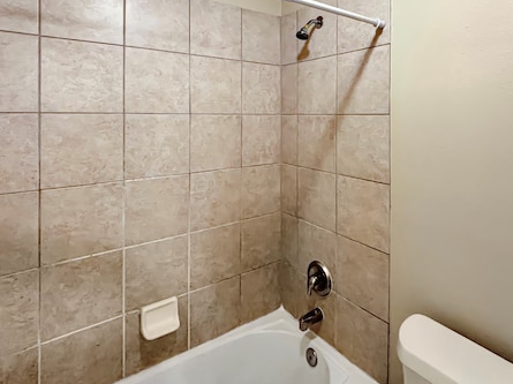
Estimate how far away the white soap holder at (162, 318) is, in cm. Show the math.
Edges: (176, 297), (145, 340)
True span ≈ 23.8 cm
Span in pixels = √((176 − 145)² + (340 − 297)²) = 53 px
Focal length ≈ 310 px
Distance from the camera = focal length × true span / span in pixels = 310 × 23.8 / 53 = 139.2 cm
